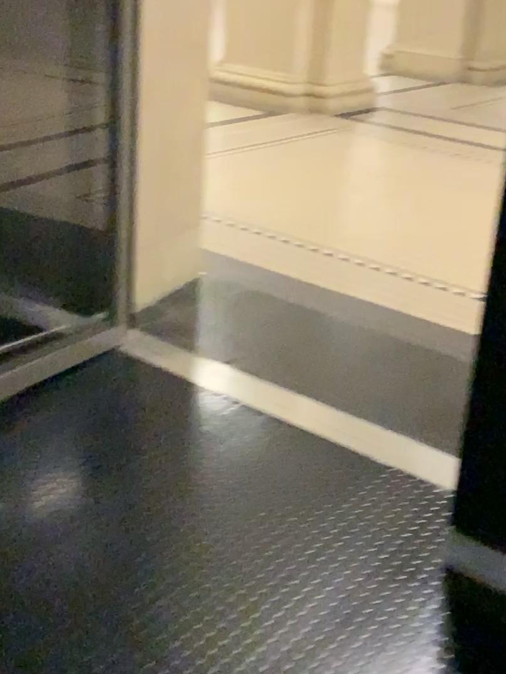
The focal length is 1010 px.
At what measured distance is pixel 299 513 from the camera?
2508 mm

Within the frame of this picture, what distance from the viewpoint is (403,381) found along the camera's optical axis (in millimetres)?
3190

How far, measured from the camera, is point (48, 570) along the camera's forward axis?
230 cm

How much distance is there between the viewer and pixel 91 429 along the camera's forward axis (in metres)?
2.85

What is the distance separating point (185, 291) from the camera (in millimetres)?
3808

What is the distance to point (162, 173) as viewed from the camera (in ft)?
11.6

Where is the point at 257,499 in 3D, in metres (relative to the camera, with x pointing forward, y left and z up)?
(2.56, -0.01, -0.41)

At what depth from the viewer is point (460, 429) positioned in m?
2.28

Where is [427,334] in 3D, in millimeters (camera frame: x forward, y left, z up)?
(3537, -613, 11)

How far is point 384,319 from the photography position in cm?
364

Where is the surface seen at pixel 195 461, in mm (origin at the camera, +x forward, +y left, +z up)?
(2716, 154, -332)

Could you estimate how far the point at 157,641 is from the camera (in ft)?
6.89
